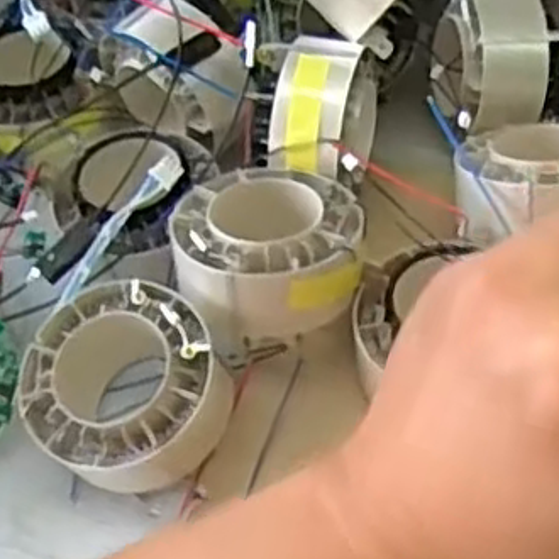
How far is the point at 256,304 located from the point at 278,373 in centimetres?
3.6

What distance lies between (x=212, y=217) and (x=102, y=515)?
0.365 ft

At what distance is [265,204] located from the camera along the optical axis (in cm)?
36.4

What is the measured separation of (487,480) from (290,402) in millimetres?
146

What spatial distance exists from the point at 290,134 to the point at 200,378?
0.100m

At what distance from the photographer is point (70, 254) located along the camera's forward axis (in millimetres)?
374

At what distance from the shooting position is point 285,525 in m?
0.256

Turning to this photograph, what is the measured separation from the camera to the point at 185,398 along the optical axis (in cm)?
33.9

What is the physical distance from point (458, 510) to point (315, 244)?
13.6 cm

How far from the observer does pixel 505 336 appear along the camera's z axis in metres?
0.227

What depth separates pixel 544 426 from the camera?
0.712ft

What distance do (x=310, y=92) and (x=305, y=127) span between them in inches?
0.53

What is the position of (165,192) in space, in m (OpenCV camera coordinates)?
(-0.042, -0.032, 0.381)

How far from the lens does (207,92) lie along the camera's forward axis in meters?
0.410

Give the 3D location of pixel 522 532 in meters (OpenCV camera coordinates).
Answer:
(0.055, 0.057, 0.229)

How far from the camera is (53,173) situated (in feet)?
1.334

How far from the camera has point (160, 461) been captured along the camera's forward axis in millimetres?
346

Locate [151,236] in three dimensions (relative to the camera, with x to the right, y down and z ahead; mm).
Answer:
(-48, -16, 391)
